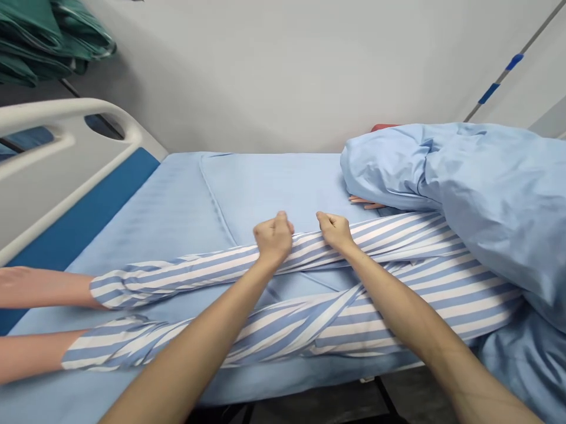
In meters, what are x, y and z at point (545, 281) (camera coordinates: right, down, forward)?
(0.340, 0.121, 0.156)

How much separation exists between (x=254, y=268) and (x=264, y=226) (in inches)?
3.32

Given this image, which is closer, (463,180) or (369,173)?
(463,180)

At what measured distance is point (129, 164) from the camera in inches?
28.13

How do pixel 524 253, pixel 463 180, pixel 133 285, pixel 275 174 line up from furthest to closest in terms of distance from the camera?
pixel 275 174
pixel 133 285
pixel 463 180
pixel 524 253

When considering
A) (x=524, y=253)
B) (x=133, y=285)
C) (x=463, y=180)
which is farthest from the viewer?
(x=133, y=285)

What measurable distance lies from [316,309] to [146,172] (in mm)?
788

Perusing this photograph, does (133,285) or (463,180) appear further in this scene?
(133,285)

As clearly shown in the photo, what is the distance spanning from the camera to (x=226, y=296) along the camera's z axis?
0.26 m

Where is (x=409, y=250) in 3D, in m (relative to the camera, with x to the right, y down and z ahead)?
(0.273, 0.112, 0.342)

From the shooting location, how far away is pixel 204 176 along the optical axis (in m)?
0.74

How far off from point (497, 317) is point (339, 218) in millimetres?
360

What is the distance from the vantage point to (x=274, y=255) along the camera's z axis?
0.29 m

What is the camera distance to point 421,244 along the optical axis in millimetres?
344

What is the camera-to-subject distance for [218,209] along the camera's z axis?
619 mm

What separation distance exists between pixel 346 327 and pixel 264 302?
192 mm

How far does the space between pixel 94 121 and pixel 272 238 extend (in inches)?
53.47

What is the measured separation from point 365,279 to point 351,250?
6.7cm

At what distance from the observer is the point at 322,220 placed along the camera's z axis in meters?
0.35

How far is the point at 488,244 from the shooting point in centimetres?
21.4

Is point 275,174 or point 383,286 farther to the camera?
point 275,174

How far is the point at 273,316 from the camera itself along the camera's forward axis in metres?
0.32

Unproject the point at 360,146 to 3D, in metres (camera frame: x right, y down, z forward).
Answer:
(0.216, -0.246, 0.481)
